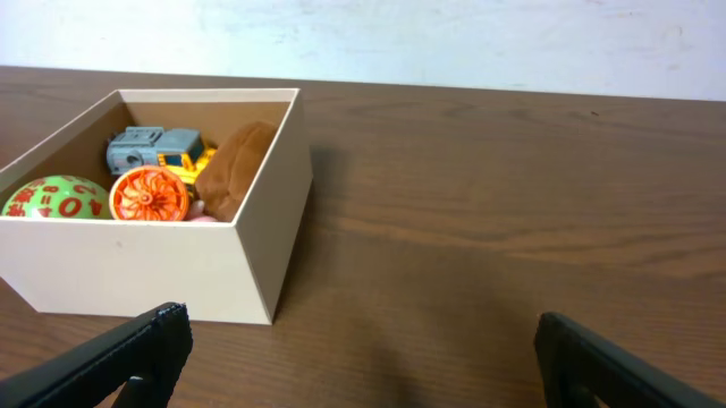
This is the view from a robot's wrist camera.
### Left or right of the gripper: the green ball? Format: JSON
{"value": "left"}

### How far is the green ball in front of your fingers, counting only the gripper's forward direction in inches? Roughly is fine. Format: JSON
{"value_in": 6}

